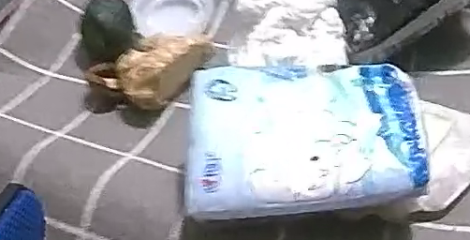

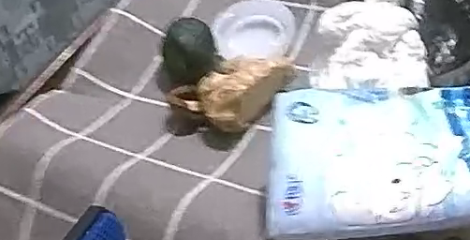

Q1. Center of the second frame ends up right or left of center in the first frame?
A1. Left

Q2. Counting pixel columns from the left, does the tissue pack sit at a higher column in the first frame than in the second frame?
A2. No

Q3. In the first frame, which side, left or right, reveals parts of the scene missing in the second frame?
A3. Right

